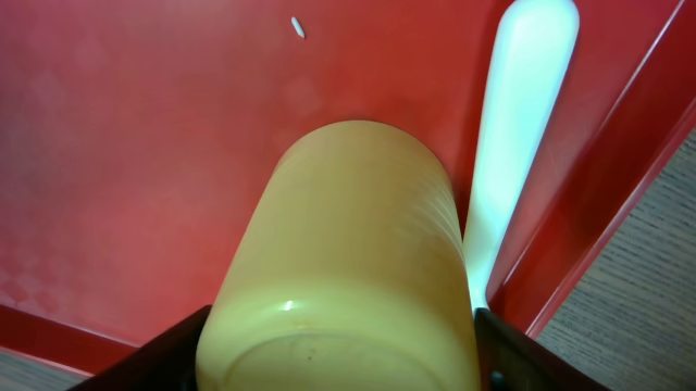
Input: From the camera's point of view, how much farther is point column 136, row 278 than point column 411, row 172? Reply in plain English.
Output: Point column 136, row 278 sits 66 millimetres further back.
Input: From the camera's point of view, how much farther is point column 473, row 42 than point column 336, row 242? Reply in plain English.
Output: Point column 473, row 42 sits 40 millimetres further back.
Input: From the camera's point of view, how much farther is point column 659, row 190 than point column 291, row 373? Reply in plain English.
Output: Point column 659, row 190 sits 61 millimetres further back.
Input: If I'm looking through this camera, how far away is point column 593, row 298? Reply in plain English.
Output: I'd estimate 149 millimetres.
